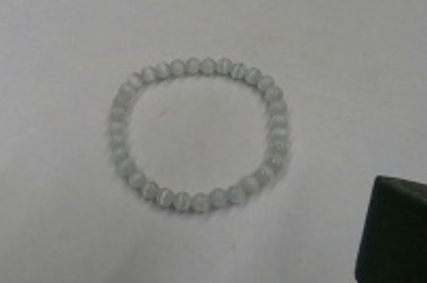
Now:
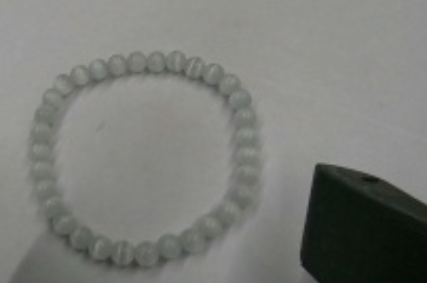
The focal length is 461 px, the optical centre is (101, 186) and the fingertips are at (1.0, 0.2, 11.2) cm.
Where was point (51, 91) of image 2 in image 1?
[126, 84]
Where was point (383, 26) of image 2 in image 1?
[390, 43]
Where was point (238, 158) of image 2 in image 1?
[272, 136]
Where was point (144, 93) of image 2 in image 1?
[198, 89]
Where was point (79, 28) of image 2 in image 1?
[147, 39]
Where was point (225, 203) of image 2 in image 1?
[262, 167]
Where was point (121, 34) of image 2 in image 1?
[180, 45]
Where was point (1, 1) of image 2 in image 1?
[85, 17]
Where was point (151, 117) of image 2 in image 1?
[203, 106]
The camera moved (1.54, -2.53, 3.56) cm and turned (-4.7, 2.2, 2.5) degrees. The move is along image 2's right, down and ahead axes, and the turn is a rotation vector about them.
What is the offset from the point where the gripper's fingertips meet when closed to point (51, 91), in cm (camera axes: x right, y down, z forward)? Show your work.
Match in image 1: (126, 84)
Lens distortion: small
Corrected for the turn = (126, 84) rotated by (4.7, -2.2, -2.5) degrees = (103, 43)
Parallax in x = 103 − 51 = 52 px
Pixels from centre = 103 − 101 = 2 px
Depth = (focal length × move right − pixels from centre × move ahead) / parallax = (461 × 1.54 − 2 × 3.56) / 52 = (709.94 − 7.12) / 52 = 702.82 / 52 = 13.5 cm
Right of the camera = (x − centre x) × depth / focal length = (51 − 101) × 13.5 / 461 = -1.5 cm
Down from the camera = (y − centre y) × depth / focal length = (91 − 186) × 13.5 / 461 = -2.8 cm
From the fingertips = (right, down, depth) − fingertips = (-1.5, -2.8, 13.5) − (1.0, 0.2, 11.2) = (-2.5, -3.0, 2.3) cm
If I closed now, would that point be between the fingertips? no
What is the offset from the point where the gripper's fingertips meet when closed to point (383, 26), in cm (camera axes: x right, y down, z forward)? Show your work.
Match in image 1: (390, 43)
Lens distortion: small
Corrected for the turn = (390, 43) rotated by (4.7, -2.2, -2.5) degrees = (367, -8)
Parallax in y = -8 − 26 = -34 px
Pixels from centre = -8 − 186 = -194 px
Depth = (focal length × move down − pixels from centre × move ahead) / parallax = (461 × (-2.53) − (-194) × 3.56) / (-34) = (-1166.33 − (-690.64)) / (-34) = -475.69 / (-34) = 14.0 cm
Right of the camera = (x − centre x) × depth / focal length = (383 − 101) × 14.0 / 461 = 8.6 cm
Down from the camera = (y − centre y) × depth / focal length = (26 − 186) × 14.0 / 461 = -4.9 cm
From the fingertips = (right, down, depth) − fingertips = (8.6, -4.9, 14.0) − (1.0, 0.2, 11.2) = (7.6, -5.1, 2.8) cm
If I closed now, would that point be between the fingertips? no
